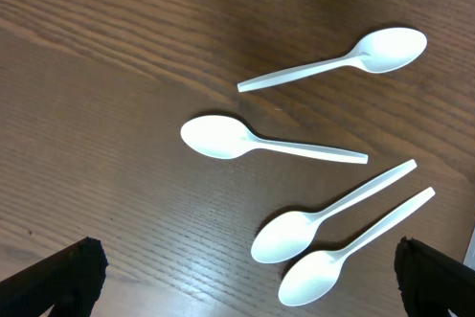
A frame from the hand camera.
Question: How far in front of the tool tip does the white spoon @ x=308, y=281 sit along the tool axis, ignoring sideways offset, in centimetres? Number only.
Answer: 12.5

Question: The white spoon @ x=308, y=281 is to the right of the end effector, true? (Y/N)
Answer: Y

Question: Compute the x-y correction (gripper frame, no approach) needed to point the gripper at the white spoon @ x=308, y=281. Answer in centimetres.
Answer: 5.6 to the right; 15.8 down

